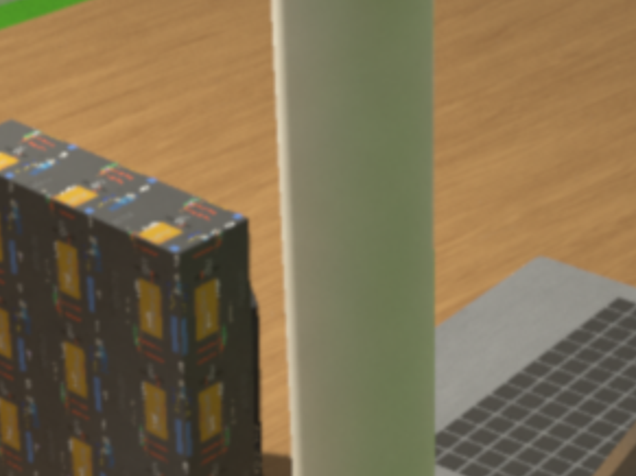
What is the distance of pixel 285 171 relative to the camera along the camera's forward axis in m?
0.844

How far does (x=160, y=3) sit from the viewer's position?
218.7 cm

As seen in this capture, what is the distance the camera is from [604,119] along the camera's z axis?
6.347ft

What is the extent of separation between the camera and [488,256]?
1.714 m

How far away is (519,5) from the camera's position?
216.8 centimetres

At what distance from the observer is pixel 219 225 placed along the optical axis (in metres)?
1.158

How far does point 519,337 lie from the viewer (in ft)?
5.189
